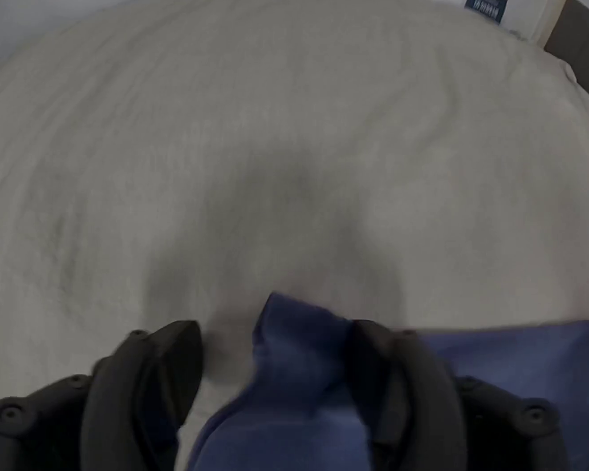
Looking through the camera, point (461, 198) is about 15 cm away.
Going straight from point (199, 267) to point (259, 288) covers 3 cm.
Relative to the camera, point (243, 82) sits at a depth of 18 cm.
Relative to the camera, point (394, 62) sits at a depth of 21 cm.
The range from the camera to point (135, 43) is 22 cm.
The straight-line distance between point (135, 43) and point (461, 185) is 40 cm.
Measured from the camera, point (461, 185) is 15 cm away.
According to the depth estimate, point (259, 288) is 12 cm from the camera.
